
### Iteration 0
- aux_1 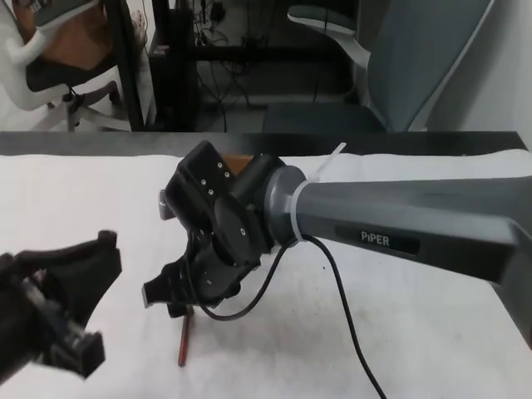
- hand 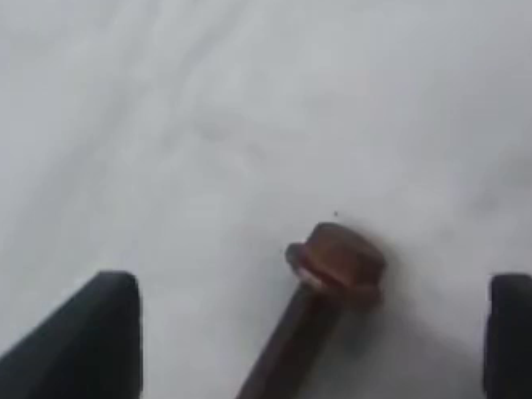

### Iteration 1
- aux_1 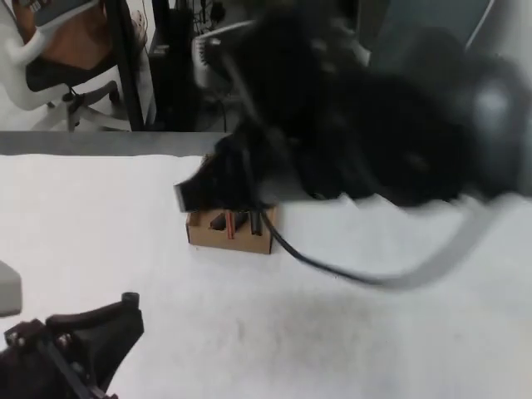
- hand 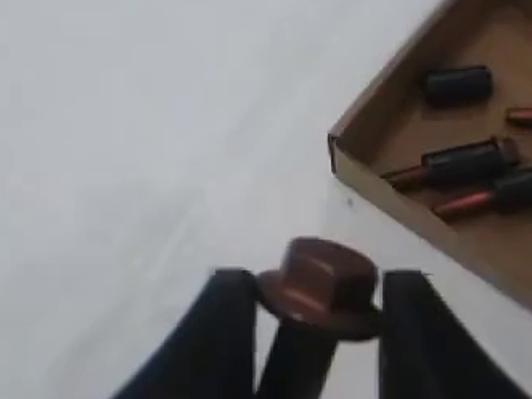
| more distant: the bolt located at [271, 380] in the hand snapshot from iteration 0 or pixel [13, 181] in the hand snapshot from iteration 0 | Pixel [13, 181] in the hand snapshot from iteration 0 |
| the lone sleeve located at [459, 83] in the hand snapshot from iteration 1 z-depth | 0.394 metres |
